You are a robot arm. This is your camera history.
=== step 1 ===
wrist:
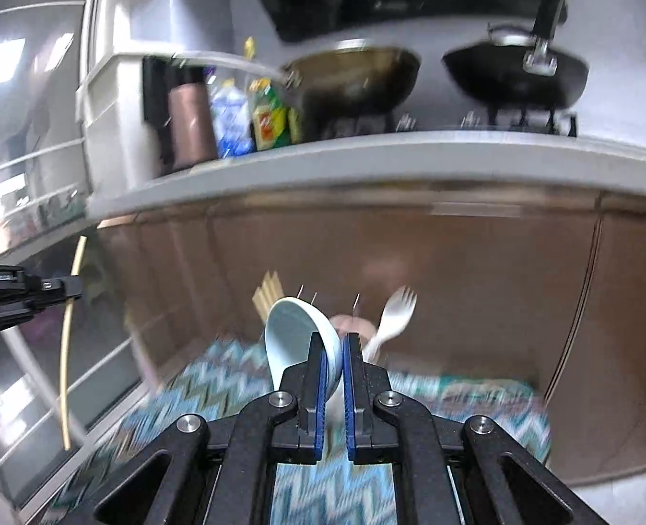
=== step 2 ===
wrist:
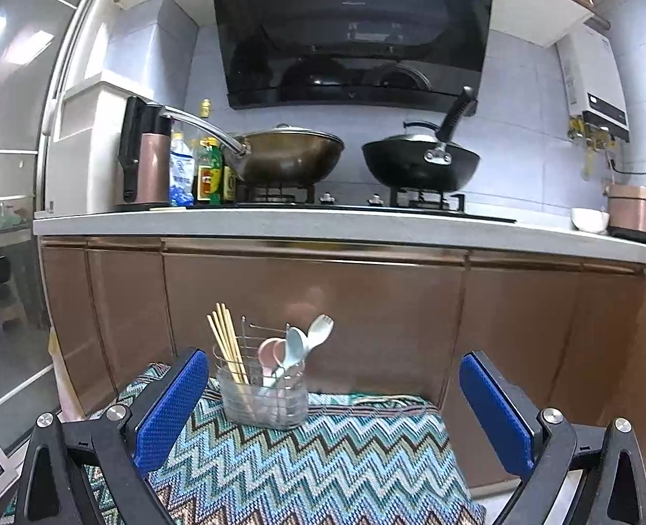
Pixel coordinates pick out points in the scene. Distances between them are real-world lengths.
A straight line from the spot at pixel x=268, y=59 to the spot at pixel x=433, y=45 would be 52 centimetres long.
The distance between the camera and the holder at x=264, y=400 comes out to 41 centimetres.
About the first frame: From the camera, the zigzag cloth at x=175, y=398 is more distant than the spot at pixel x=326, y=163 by 9 centimetres.
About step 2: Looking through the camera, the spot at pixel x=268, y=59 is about 80 centimetres away.
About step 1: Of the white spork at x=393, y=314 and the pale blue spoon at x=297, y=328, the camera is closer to the pale blue spoon.
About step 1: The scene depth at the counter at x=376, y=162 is 31 centimetres.
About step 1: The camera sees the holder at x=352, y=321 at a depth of 32 centimetres.
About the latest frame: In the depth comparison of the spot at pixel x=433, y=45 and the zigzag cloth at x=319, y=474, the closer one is the zigzag cloth at x=319, y=474.
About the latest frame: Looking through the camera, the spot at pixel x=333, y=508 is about 27 centimetres away.
